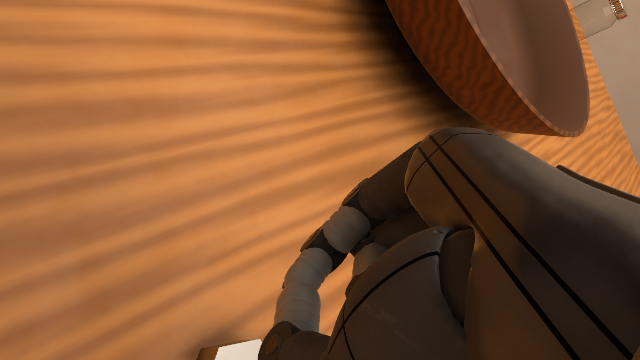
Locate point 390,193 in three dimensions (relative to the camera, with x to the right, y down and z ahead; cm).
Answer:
(2.1, 0.4, 13.2)

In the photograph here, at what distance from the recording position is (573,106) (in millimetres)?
502

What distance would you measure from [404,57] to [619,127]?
3.076 feet

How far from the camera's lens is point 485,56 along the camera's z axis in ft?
1.073

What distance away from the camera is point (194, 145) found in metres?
0.235

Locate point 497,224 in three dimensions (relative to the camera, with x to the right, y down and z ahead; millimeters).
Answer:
(28, 7, 71)

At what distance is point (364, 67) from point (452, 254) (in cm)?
31.4

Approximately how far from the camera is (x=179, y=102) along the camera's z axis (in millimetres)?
236

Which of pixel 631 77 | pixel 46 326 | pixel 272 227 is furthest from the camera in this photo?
pixel 631 77

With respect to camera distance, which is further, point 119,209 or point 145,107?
point 145,107

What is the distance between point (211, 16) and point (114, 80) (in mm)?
82

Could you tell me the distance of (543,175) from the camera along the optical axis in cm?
7.9

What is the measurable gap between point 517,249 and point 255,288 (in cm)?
18.9

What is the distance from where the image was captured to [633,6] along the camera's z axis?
108.49 inches

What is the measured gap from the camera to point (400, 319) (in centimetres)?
7.7

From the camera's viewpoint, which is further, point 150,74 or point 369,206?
point 150,74

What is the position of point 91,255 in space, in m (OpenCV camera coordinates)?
(-0.095, 0.031, 0.185)

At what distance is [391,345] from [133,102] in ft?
0.610

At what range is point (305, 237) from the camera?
0.271 metres

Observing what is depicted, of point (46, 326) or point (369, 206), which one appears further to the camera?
point (46, 326)

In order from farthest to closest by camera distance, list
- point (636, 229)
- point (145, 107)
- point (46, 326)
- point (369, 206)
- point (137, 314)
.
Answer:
1. point (145, 107)
2. point (137, 314)
3. point (46, 326)
4. point (369, 206)
5. point (636, 229)

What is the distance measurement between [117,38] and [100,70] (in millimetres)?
22

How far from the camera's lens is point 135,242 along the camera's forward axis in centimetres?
19.9
